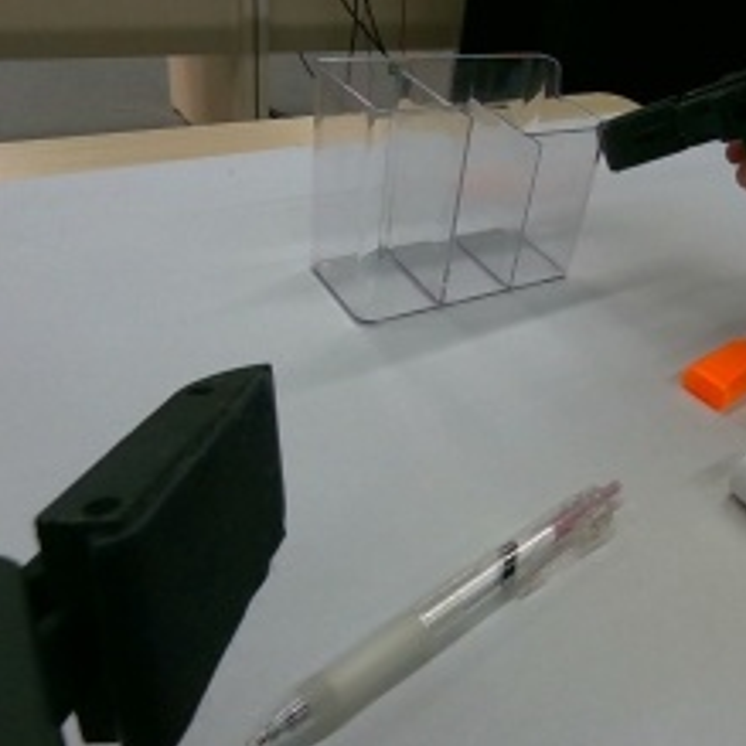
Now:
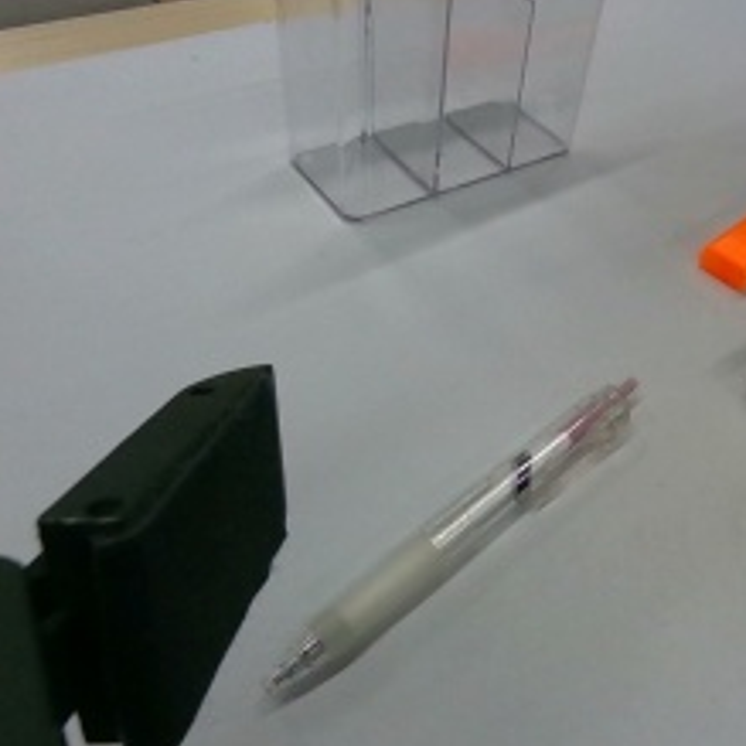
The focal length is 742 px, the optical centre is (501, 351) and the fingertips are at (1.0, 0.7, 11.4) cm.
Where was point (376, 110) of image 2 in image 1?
[393, 229]
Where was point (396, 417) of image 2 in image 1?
[393, 502]
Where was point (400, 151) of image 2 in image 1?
[412, 265]
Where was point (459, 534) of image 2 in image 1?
[446, 613]
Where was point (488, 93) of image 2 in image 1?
[495, 221]
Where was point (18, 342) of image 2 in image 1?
[44, 409]
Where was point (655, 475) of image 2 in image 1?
[635, 573]
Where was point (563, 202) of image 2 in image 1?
[559, 321]
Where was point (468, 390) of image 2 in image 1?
[461, 482]
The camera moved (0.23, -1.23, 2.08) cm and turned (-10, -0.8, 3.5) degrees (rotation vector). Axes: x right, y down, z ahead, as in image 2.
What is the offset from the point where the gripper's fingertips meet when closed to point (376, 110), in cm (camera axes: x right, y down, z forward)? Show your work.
Same point in image 1: (393, 229)
Lens distortion: small, but the point shifts too little to triangulate reliably
Depth by eye ~ 27.8 cm
Right of the camera = (x - centre x) * depth / focal length = (376 - 501) * 27.8 / 742 = -4.7 cm
Down from the camera = (y - centre y) * depth / focal length = (110 - 351) * 27.8 / 742 = -9.0 cm
Offset = (right, down, depth) - fingertips = (-4.7, -9.0, 27.8) - (1.0, 0.7, 11.4) = (-5.7, -9.7, 16.4) cm
Would closing now pinch that exact spot? no
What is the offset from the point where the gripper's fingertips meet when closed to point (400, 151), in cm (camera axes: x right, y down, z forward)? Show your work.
Same point in image 1: (412, 265)
Lens distortion: small, but the point shifts too little to triangulate reliably
Depth by eye ~ 29.9 cm
Right of the camera = (x - centre x) * depth / focal length = (400 - 501) * 29.9 / 742 = -4.1 cm
Down from the camera = (y - centre y) * depth / focal length = (151 - 351) * 29.9 / 742 = -8.1 cm
Offset = (right, down, depth) - fingertips = (-4.1, -8.1, 29.9) - (1.0, 0.7, 11.4) = (-5.1, -8.8, 18.5) cm
Would closing now pinch that exact spot? no
